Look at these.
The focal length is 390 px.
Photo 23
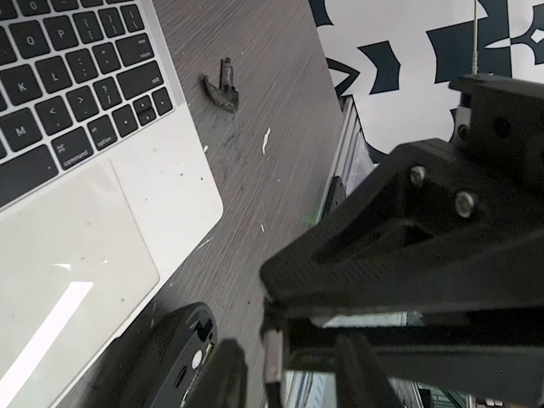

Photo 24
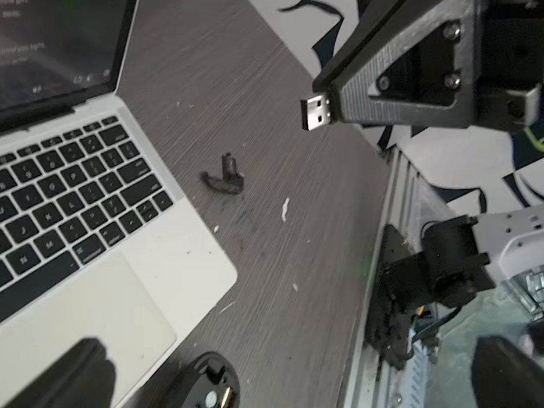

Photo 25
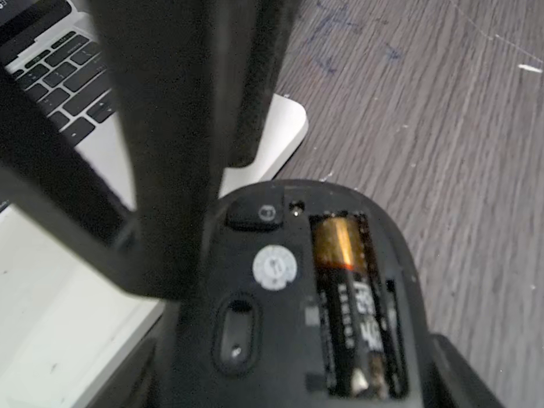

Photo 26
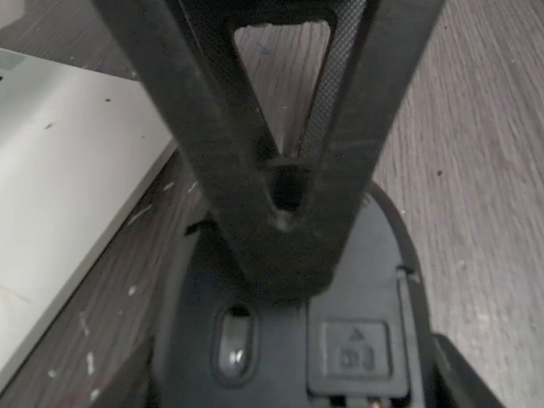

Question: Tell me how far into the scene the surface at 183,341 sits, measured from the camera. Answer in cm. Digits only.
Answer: 8.5

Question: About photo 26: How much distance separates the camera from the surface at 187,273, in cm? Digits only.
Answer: 9.3

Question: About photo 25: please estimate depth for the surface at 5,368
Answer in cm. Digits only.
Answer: 13.4

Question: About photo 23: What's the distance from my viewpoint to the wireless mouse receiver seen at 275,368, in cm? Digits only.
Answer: 10.2

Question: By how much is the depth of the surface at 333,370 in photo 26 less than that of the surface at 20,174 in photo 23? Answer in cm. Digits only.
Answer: 11.4

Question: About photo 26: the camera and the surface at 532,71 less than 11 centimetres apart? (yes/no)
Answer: No

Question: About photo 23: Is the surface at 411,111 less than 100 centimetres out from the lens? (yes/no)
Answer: Yes

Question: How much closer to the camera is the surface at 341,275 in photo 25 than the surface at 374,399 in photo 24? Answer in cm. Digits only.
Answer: 39.4

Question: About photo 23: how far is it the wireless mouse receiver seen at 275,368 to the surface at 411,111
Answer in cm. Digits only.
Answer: 73.9

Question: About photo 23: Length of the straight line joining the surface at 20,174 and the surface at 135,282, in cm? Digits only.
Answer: 9.6

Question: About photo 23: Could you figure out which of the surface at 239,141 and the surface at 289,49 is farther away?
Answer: surface at 289,49

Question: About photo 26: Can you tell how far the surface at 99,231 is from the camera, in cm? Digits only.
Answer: 12.8

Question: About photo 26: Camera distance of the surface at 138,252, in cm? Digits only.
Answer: 12.8

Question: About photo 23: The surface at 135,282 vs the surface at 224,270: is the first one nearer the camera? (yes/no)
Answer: Yes

